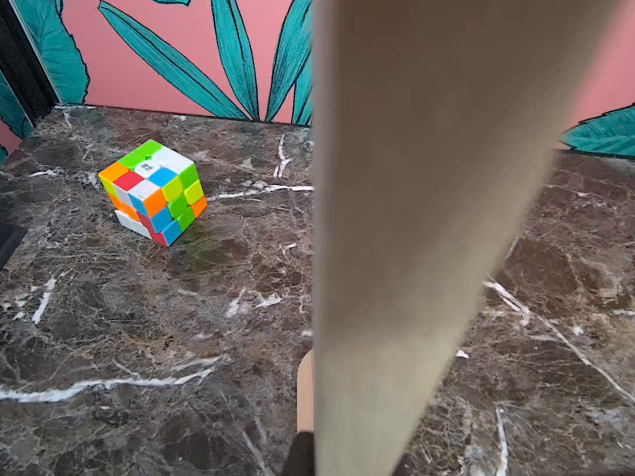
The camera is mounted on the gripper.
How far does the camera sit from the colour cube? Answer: Roughly 12.7 inches from the viewpoint.
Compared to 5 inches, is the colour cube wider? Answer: No.
